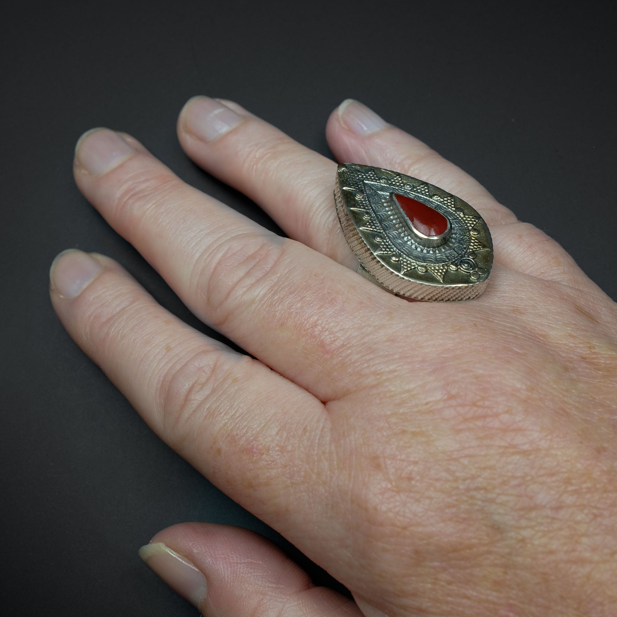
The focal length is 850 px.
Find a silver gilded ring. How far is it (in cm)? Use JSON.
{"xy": [412, 234], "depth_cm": 16.9}
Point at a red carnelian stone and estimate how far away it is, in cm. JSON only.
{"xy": [422, 216], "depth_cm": 17.1}
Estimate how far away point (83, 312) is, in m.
0.191
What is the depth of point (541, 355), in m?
0.165
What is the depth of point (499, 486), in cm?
15.1
